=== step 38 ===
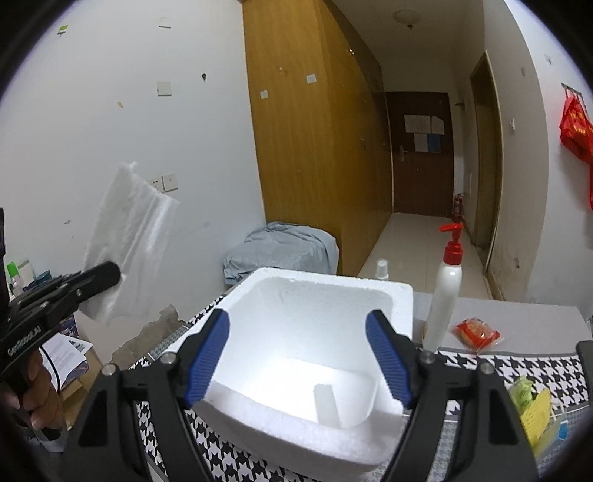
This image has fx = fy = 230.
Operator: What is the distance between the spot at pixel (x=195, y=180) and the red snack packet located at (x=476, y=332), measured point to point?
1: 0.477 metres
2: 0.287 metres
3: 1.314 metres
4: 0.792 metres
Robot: 3
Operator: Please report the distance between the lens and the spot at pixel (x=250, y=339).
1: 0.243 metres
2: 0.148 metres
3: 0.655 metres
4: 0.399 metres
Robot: 1
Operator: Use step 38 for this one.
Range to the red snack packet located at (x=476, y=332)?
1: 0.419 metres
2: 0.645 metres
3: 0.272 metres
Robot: 3
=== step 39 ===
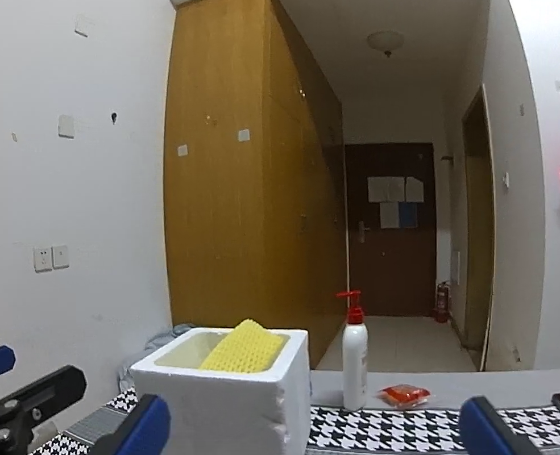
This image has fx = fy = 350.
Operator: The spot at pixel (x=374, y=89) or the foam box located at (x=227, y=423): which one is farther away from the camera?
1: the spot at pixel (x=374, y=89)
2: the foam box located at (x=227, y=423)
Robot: 1
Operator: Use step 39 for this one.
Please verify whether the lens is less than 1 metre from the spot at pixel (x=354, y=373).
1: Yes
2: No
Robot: 1
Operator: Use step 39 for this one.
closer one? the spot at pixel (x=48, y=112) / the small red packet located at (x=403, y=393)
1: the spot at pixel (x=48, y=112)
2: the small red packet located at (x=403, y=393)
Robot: 2
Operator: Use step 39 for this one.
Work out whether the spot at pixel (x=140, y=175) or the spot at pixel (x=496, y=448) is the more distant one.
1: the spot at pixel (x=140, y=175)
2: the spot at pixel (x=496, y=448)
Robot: 1
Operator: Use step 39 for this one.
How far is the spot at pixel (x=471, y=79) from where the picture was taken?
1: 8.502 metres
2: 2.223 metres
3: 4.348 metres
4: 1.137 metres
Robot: 2
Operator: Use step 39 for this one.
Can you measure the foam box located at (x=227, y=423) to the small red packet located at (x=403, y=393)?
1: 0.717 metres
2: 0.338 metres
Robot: 2
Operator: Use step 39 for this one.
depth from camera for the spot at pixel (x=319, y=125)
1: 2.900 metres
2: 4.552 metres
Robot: 1
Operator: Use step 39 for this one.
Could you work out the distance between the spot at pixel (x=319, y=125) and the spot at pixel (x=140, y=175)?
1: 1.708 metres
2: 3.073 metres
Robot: 1
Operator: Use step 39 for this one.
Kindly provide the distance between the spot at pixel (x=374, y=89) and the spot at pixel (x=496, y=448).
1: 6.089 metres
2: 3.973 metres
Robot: 2
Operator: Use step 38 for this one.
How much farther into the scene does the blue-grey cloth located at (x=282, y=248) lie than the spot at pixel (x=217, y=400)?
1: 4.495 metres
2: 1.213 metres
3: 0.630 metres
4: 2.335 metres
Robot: 2
